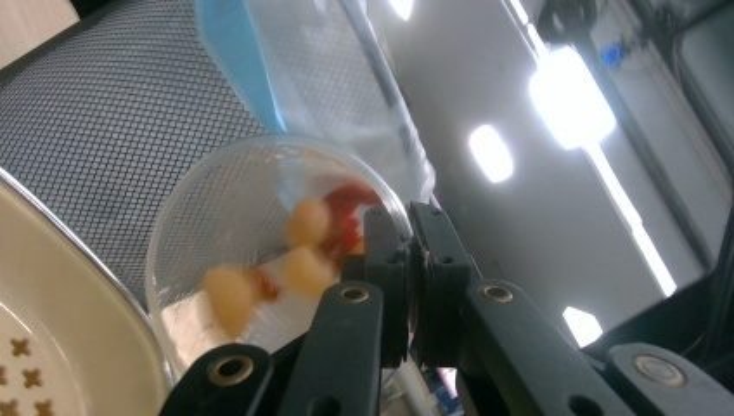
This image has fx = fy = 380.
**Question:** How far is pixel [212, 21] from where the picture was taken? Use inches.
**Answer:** ~6.6 in

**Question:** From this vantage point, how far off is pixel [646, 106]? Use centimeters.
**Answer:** ~216.2 cm

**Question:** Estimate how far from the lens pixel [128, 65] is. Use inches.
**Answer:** ~7.9 in

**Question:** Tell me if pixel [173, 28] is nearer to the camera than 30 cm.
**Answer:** yes

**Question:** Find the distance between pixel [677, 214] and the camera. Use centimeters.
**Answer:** ~220.6 cm

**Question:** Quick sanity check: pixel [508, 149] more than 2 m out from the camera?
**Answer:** yes

